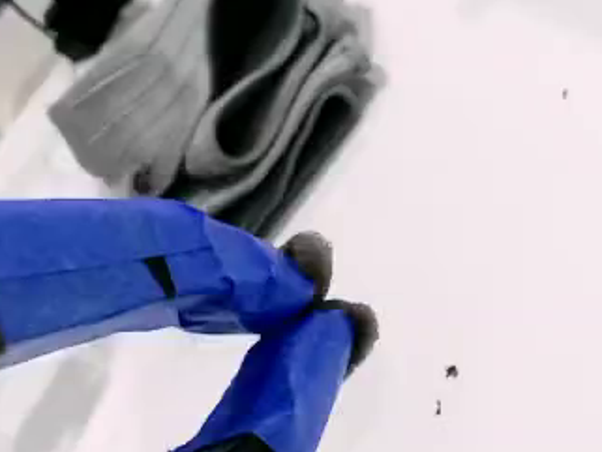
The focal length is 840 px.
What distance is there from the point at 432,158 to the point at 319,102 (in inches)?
2.34

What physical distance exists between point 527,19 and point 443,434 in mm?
113

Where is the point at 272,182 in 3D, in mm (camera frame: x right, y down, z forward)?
(-9, -14, 283)

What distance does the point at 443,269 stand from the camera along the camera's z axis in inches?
8.14

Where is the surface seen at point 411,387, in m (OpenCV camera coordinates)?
(0.026, 0.038, 0.197)

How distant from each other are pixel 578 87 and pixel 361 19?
12.1 cm

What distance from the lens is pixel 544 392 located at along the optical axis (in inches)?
6.48

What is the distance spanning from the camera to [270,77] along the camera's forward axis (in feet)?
0.945

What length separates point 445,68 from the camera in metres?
0.244

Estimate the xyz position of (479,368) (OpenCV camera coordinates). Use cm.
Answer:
(3.9, 3.1, 18.2)

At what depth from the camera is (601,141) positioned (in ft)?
0.598

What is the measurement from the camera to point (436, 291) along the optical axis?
0.672 ft

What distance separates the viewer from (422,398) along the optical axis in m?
0.192

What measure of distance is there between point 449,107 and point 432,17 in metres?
0.042

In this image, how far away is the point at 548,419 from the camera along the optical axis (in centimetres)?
16.1

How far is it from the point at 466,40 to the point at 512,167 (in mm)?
56

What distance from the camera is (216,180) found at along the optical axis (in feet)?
0.953

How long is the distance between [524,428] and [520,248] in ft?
0.139
